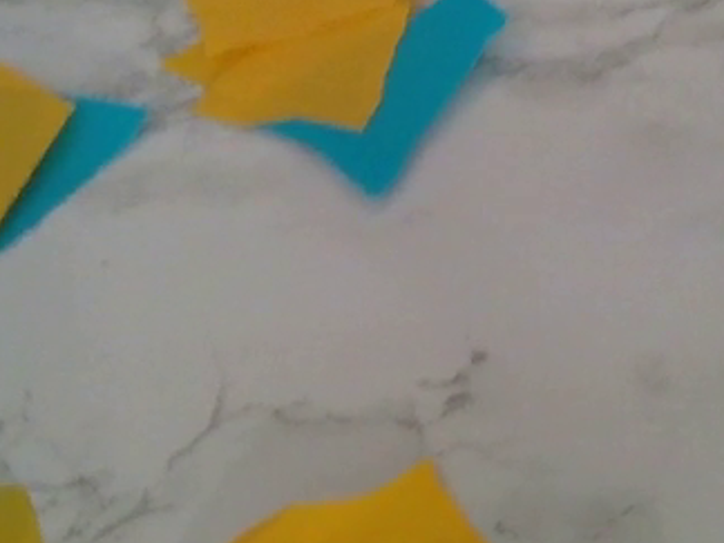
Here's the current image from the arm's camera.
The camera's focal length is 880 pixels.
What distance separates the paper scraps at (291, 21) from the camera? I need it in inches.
Around 9.8 inches
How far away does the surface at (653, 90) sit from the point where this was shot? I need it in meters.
Around 0.222 meters
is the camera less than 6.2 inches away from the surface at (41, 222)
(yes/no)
No
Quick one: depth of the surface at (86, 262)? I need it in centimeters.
Around 21.2 centimeters
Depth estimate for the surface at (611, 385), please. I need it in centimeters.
Around 17.9 centimeters
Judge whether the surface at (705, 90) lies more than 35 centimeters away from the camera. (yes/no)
No
